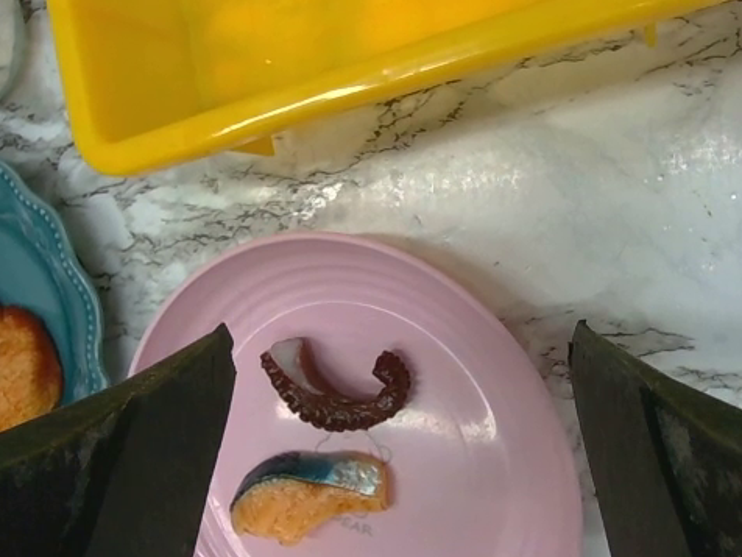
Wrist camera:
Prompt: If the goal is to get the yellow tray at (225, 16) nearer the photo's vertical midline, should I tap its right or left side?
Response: Left

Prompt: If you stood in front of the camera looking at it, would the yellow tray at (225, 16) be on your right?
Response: Yes

